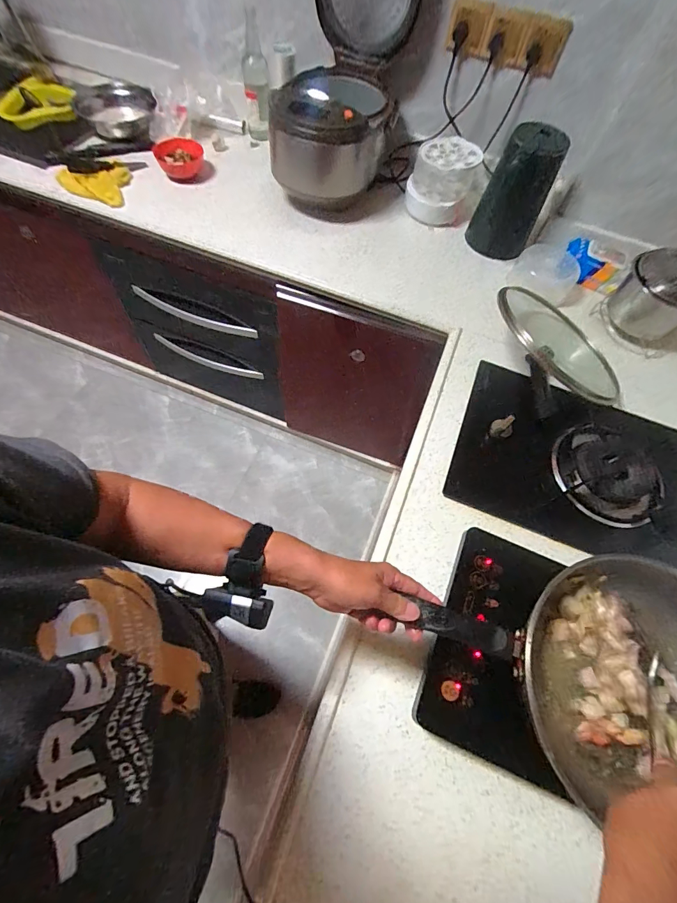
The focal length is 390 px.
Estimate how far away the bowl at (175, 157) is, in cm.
103.9
